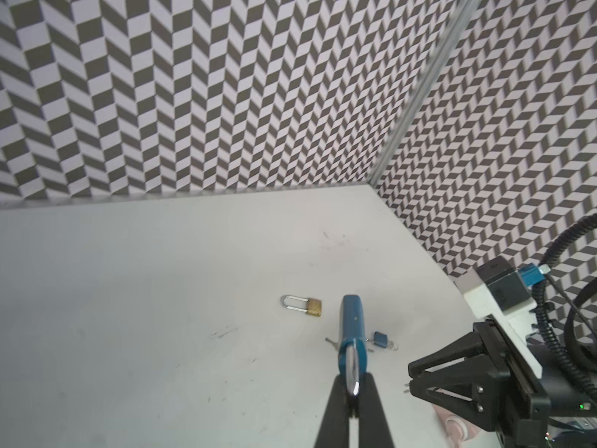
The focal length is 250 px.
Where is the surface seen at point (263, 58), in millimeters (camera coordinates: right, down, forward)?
(-53, -273, 490)

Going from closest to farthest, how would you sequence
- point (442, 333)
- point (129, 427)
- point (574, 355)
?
point (574, 355) → point (129, 427) → point (442, 333)

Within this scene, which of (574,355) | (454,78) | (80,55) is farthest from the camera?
(454,78)

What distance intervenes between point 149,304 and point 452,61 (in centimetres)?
83.0

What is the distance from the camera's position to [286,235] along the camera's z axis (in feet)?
1.884

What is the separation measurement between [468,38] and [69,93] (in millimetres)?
789

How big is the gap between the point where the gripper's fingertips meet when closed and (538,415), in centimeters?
17.5

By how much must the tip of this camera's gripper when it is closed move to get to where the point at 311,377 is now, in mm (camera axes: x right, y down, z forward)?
(4, 166, 288)

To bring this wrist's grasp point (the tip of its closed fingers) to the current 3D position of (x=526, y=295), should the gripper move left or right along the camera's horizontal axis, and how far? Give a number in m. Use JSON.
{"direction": "right", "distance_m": 0.155}

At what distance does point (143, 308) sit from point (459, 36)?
85.9 cm

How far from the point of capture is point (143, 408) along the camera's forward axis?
0.313 m

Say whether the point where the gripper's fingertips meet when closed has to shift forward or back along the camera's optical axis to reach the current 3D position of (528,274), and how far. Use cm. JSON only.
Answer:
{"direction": "forward", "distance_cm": 7.6}

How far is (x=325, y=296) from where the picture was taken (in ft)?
1.594

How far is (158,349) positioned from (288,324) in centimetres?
18.0

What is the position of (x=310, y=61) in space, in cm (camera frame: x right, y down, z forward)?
(3.3, -30.0, 52.8)

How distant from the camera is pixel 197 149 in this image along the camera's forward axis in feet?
1.799

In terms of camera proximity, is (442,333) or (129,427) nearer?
(129,427)

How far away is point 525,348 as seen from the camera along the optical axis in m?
0.157

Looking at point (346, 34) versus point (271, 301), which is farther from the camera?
point (346, 34)

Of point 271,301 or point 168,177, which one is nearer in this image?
point 271,301

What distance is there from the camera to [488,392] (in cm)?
17.0

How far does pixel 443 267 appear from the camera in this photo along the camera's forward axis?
712 mm

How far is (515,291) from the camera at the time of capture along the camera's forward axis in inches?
6.30

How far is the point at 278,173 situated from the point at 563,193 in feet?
2.195

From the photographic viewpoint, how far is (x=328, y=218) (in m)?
0.661

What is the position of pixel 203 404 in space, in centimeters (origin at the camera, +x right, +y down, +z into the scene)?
(-11.7, 21.3, 32.6)

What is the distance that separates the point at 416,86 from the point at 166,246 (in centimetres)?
71.7
